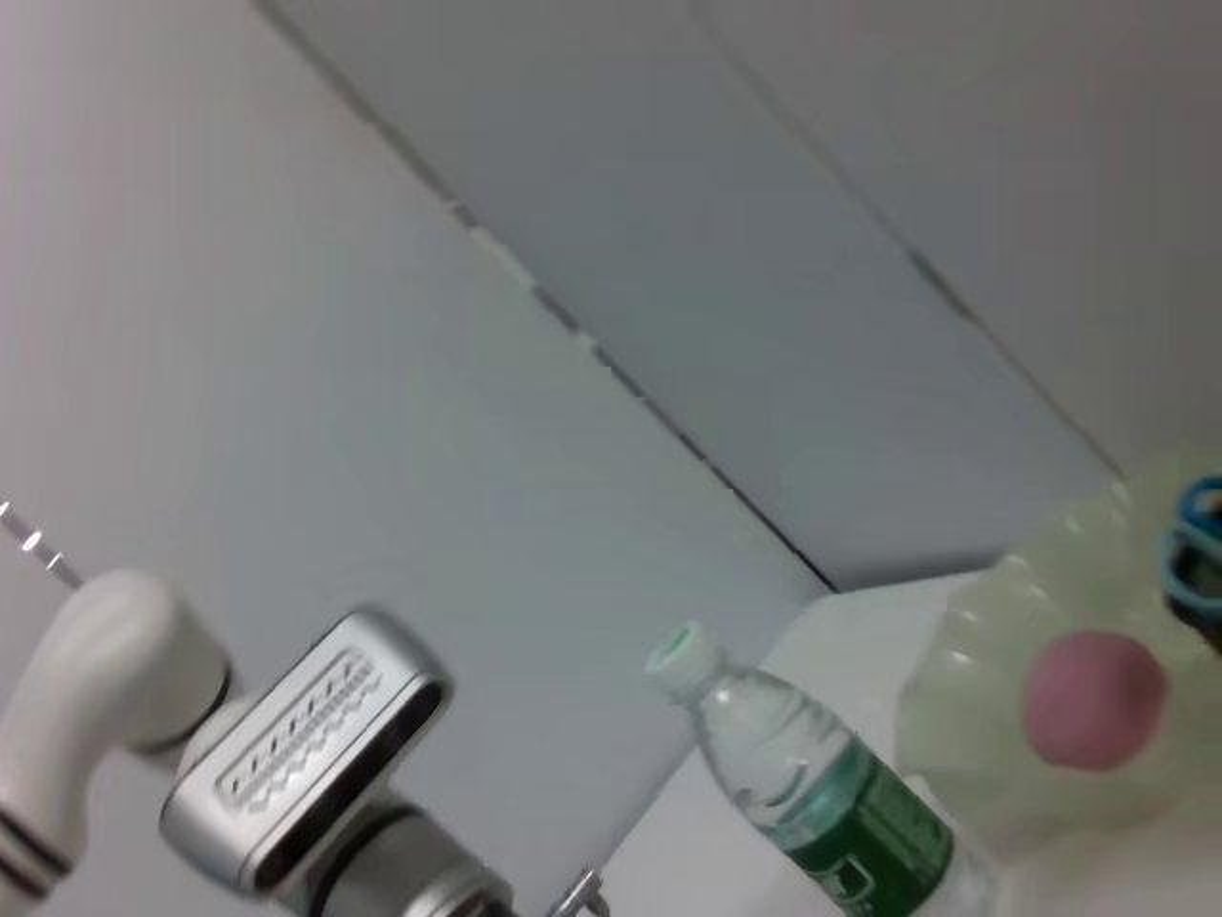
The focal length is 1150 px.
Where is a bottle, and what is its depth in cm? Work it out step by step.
Position in the image: (821, 805)
Edge pixels: (748, 822), (843, 725)
Apparent size = sqrt((843 - 748)^2 + (822 - 725)^2) = 136 px
Real size ≈ 5.8 cm
Depth = focal length * real size / apparent size = 1150 * 5.8 / 136 = 49.0 cm
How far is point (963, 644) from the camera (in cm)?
60.1
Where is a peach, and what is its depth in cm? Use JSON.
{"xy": [1093, 698], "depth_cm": 48.9}
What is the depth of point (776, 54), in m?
0.563
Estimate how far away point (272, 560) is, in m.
0.866
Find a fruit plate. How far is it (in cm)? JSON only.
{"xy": [993, 652], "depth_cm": 59.4}
